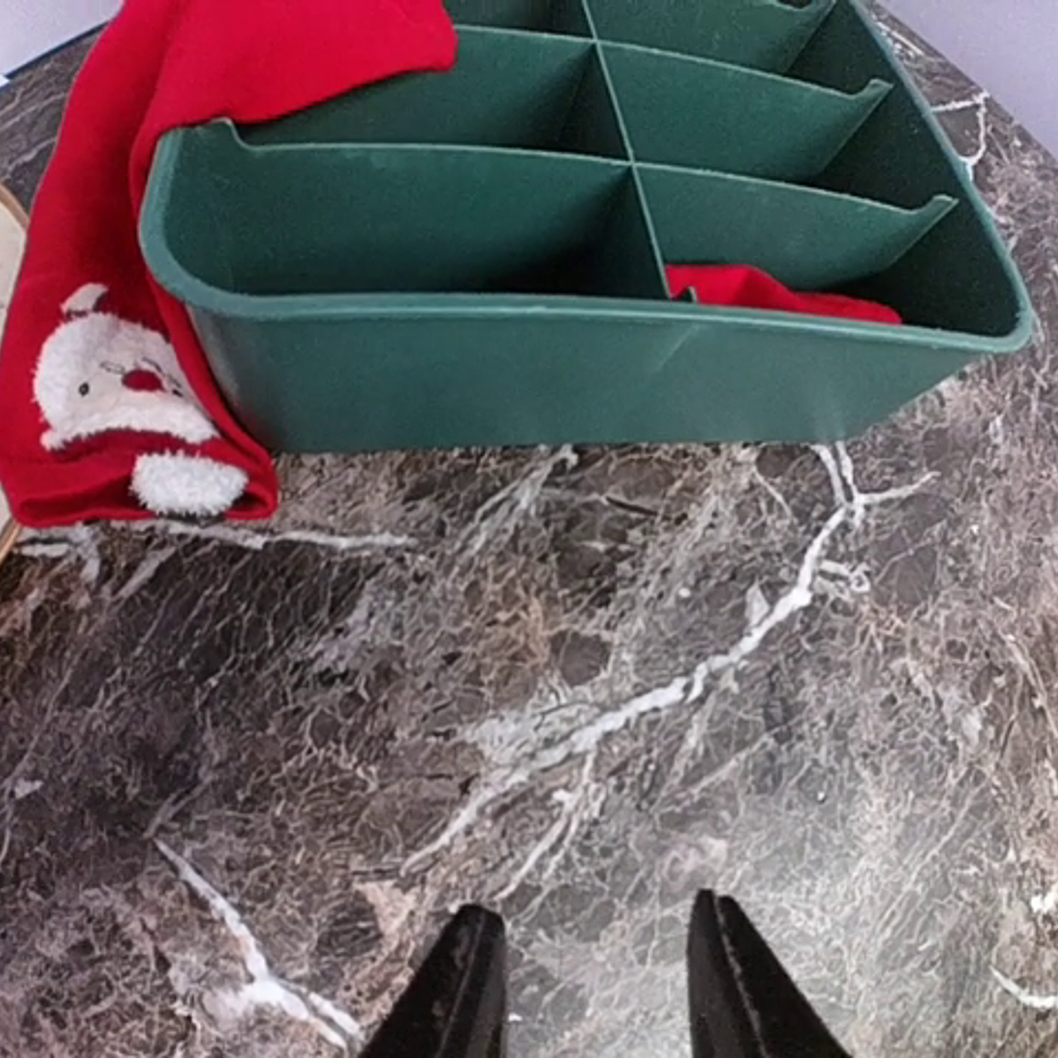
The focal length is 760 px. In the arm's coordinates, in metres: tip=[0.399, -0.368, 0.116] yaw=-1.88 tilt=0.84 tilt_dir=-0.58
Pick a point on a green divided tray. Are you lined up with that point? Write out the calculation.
Green divided tray: pixel (415, 263)
Going straight down, the gripper lands at: (481, 878)
Offset right in the image ≈ -0.029 m
Offset up in the image ≈ 0.164 m
Image right, in the arm's axes = (cos(yaw), sin(yaw)) = (cos(-1.88), sin(-1.88)) = (-0.304, -0.953)
Image up, in the arm's axes = (-sin(yaw), cos(yaw)) = (0.953, -0.304)
Move = offset right × image right + offset up × image up = -0.029 × (-0.304, -0.953) + 0.164 × (0.953, -0.304) = (0.165, -0.022) m
Target = tip + move = (0.399, -0.368) + (0.165, -0.022) = (0.564, -0.390) m
Distance to move = √(0.165² + (-0.022)²) = 0.166 m
Lined up (within 0.02 m)? 0.166 ≥ 0.02, so no
